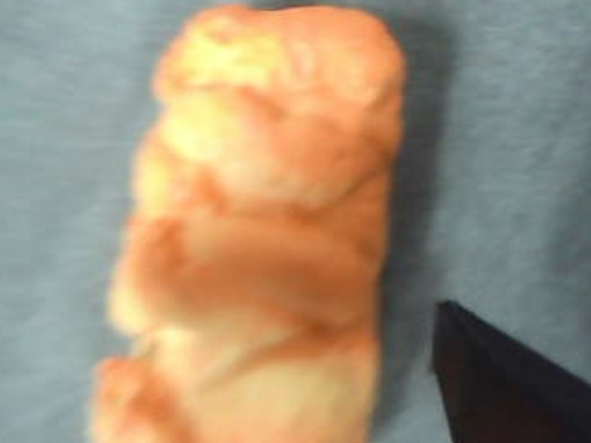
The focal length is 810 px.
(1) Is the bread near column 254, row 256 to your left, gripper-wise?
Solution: No
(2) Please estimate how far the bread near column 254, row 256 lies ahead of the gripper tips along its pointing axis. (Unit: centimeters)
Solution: Looks like 4.1 cm.
